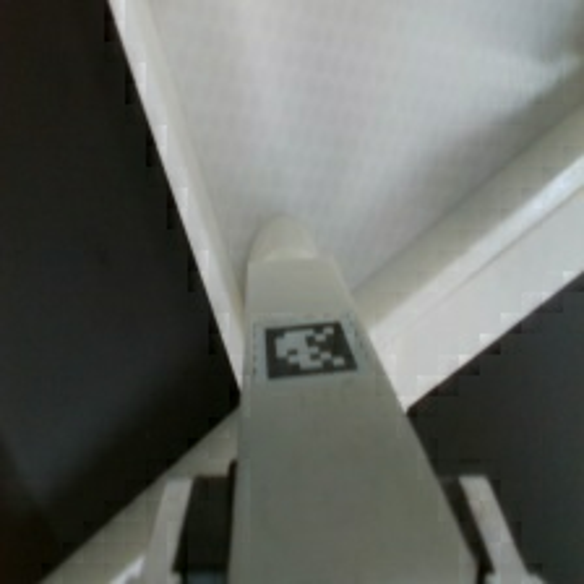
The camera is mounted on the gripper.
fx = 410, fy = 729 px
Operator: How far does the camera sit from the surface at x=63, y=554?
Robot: It's 20.7 centimeters away.
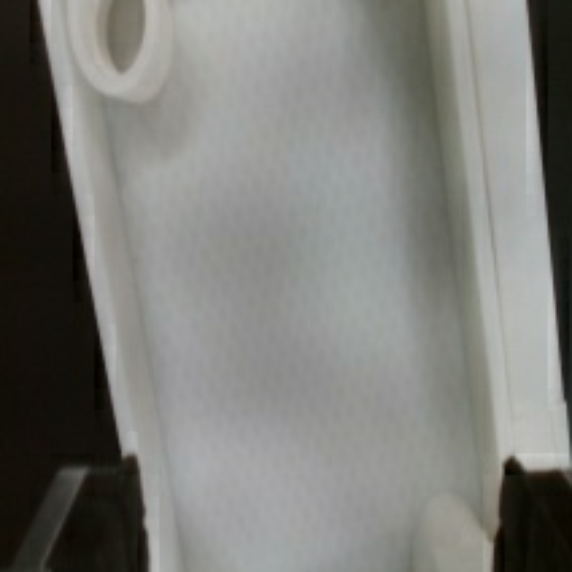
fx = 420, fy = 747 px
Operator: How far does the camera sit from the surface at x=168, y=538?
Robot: It's 19.4 centimeters away.
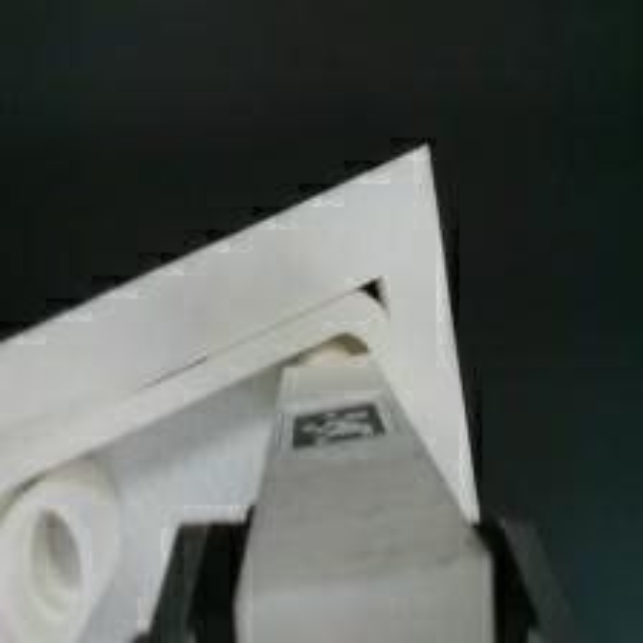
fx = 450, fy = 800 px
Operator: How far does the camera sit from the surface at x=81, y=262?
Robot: It's 17.8 centimeters away.
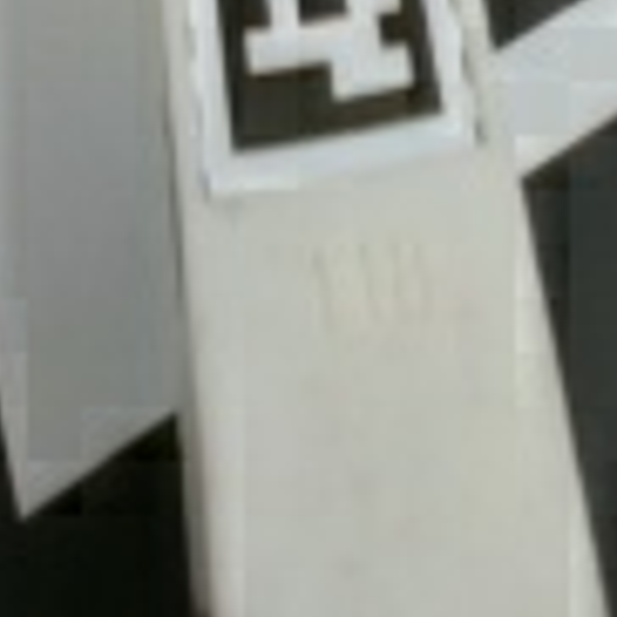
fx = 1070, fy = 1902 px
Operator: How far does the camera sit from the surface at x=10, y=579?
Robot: It's 11.2 centimeters away.
